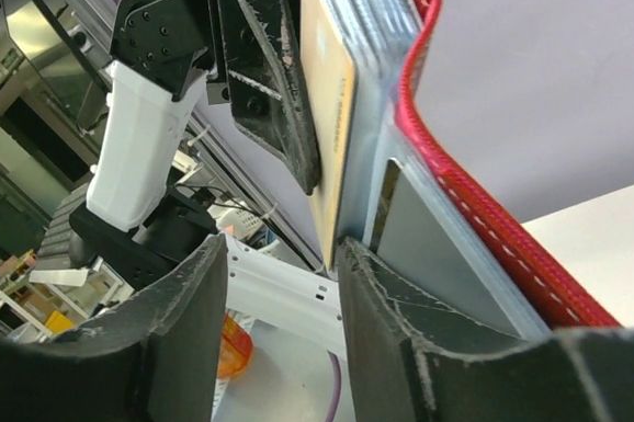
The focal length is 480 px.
(1) Which direction of camera yaw, right or left, would take the red cover @ <565, 304> farther from the middle of the image?
Solution: left
(2) If the red cover @ <565, 304> were pushed to the left in the image, would it end up nearer the photo's centre?
Solution: yes
